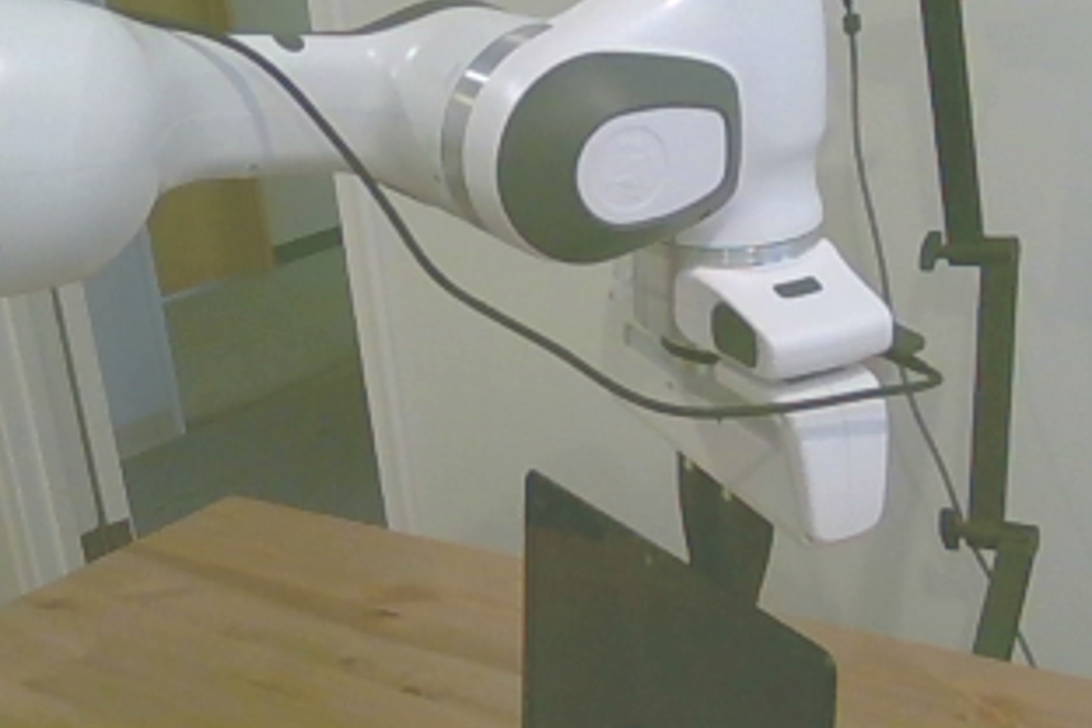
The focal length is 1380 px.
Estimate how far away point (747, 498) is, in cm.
65.2
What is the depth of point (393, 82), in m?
0.607
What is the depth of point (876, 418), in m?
0.581
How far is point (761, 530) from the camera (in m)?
0.669
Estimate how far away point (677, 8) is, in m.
0.548
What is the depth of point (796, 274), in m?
0.598
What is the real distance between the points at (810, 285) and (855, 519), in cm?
10.2
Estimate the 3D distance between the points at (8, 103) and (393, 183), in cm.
24.1
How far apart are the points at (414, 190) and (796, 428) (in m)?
0.197
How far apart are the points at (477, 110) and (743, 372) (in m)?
0.164
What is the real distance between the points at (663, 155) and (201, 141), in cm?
18.6
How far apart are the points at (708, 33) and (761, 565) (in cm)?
27.2
